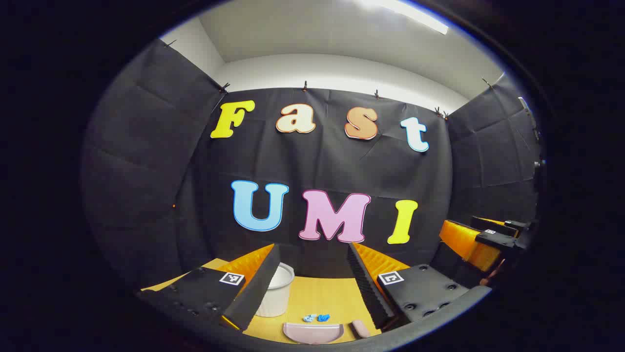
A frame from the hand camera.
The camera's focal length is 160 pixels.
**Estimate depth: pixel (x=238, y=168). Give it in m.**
0.803m

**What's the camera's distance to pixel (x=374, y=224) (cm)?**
75.2cm

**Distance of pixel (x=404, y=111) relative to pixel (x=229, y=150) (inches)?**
44.7in

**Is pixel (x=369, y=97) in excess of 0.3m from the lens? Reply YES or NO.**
YES

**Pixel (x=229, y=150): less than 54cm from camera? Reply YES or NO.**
NO

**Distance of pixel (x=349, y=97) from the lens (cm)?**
82.2cm

